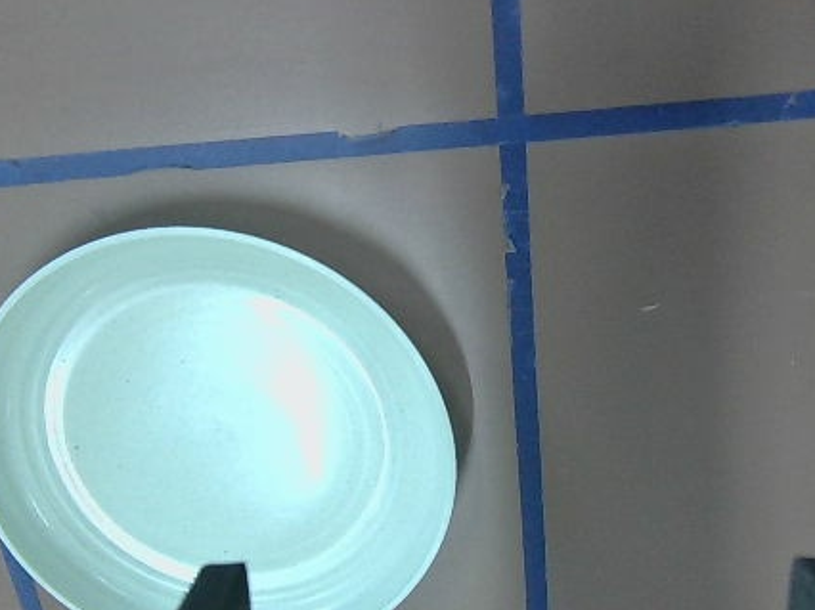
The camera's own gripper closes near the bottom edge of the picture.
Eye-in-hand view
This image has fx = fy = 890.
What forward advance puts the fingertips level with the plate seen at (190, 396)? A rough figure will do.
20 cm

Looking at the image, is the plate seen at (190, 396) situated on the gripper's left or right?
left

